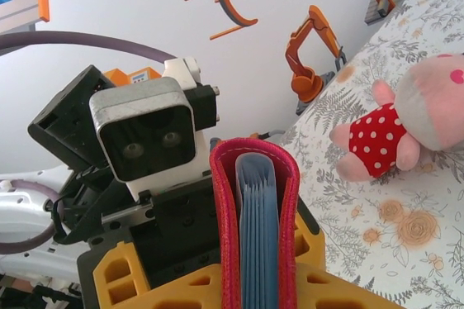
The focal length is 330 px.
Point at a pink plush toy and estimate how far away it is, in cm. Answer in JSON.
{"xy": [447, 93], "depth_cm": 33.1}
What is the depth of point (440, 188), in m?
0.365
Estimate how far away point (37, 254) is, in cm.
40.6
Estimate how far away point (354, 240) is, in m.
0.417
